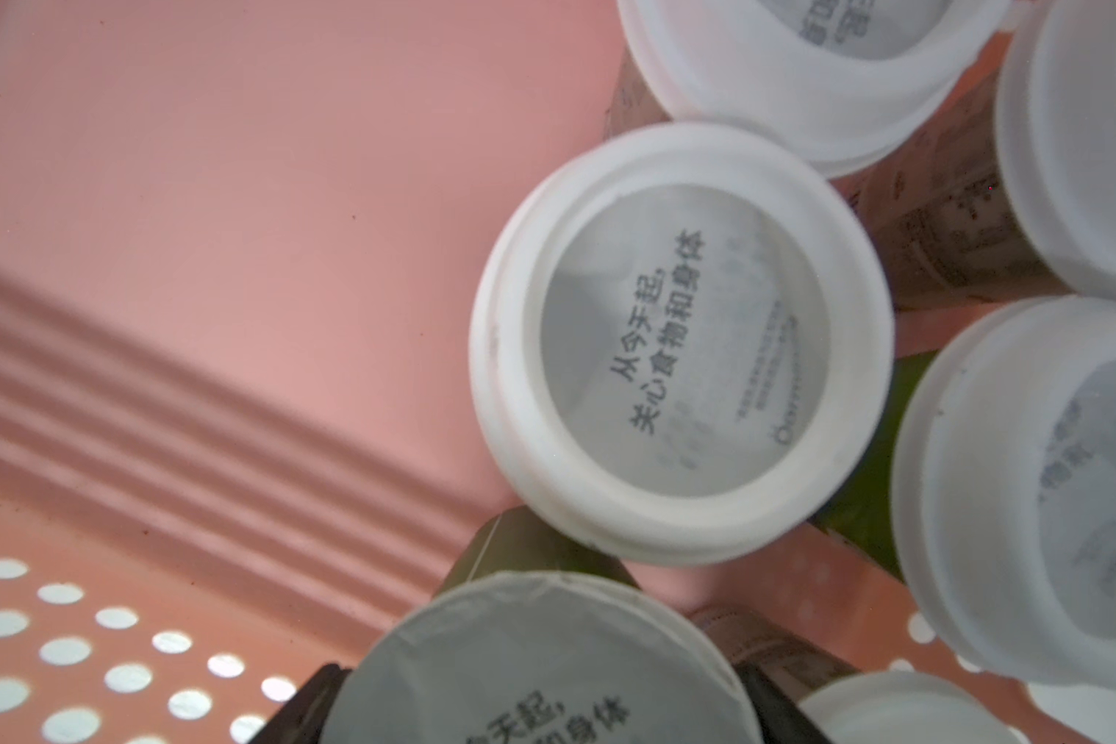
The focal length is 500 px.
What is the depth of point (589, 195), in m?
0.08
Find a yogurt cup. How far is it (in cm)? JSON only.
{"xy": [680, 347], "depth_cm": 8.5}
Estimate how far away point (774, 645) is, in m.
0.13
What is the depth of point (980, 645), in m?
0.09
